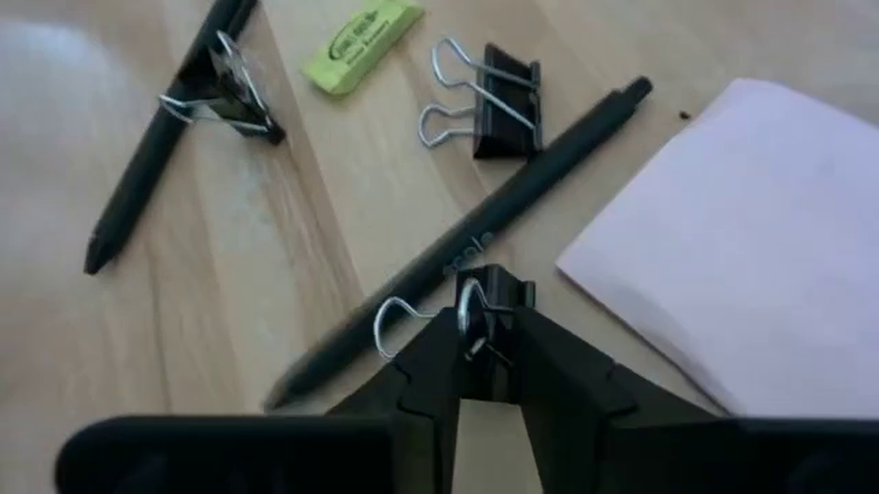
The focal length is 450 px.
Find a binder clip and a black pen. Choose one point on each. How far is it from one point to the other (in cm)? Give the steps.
Binder clip: at (504, 131), depth ≈ 13.1 cm
Black pen: at (547, 166), depth ≈ 12.9 cm
Offset in the image plane ≈ 1.6 cm
Depth offset = 13.1 - 12.9 = 0.2 cm
Distance = sqrt(offset in the image plane^2 + depth offset^2) = sqrt(1.6^2 + 0.2^2) = 1.6 cm
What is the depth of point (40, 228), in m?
0.18
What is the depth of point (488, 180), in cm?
13.8
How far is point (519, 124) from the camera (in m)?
0.13
